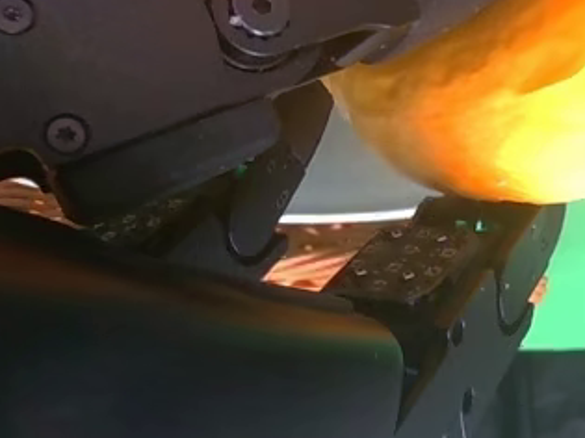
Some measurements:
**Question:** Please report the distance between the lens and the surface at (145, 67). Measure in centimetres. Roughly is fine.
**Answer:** 10 centimetres.

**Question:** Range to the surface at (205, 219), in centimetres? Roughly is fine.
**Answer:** 15 centimetres.

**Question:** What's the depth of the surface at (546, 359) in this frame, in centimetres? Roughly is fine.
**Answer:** 80 centimetres.

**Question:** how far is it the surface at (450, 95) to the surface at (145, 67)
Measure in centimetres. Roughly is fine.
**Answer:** 6 centimetres.

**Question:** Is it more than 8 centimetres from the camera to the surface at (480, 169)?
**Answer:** Yes.

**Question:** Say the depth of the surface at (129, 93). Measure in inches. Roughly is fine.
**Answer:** 4 inches.

